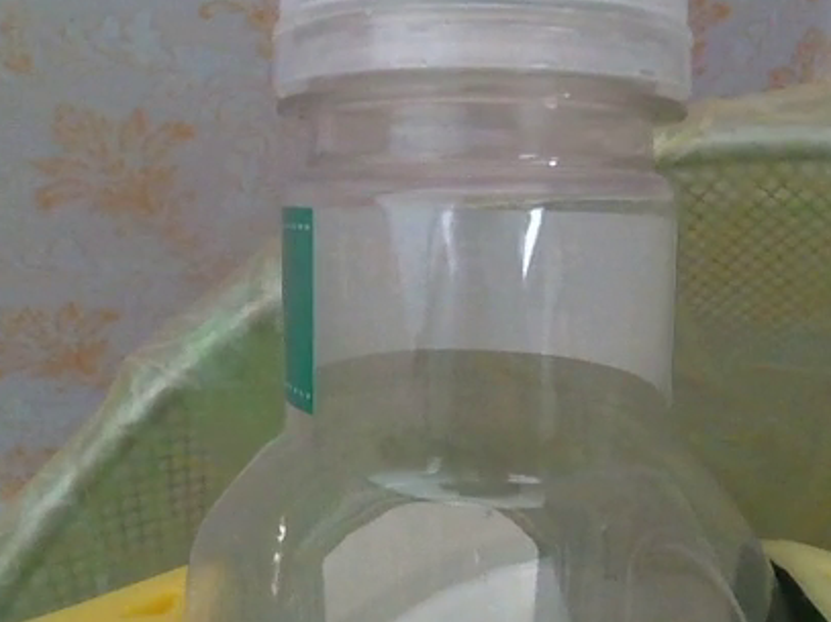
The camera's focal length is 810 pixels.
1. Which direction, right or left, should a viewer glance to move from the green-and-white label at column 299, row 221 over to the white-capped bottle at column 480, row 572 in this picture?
right
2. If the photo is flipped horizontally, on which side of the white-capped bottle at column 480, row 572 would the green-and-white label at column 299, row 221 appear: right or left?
right
